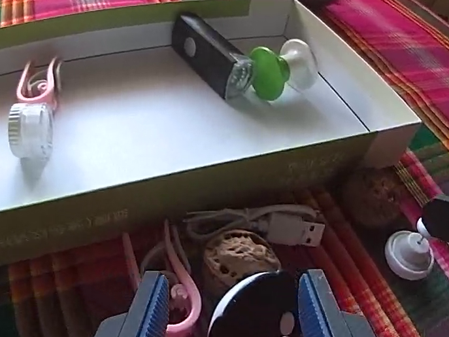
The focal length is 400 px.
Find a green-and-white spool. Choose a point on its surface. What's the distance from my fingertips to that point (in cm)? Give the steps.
Where the fingertips would meet: pixel (231, 283), depth: about 13.1 cm
Green-and-white spool: pixel (278, 69), depth: about 22.7 cm
Ahead = object depth - fingertip depth = 22.7 - 13.1 = 9.6 cm
Right of the fingertips: about 2.7 cm
Down from the fingertips: about -9.8 cm
Distance = sqrt(ahead^2 + right^2 + down^2) = sqrt(9.6^2 + 2.7^2 + (-9.8)^2) = 14.0 cm
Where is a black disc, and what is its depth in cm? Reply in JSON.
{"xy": [255, 330], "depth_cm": 12.6}
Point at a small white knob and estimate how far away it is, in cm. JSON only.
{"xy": [409, 254], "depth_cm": 16.8}
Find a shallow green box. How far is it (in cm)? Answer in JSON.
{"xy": [102, 225], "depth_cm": 15.4}
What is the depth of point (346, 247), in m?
0.185
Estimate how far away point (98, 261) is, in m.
0.160
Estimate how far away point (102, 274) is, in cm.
15.7
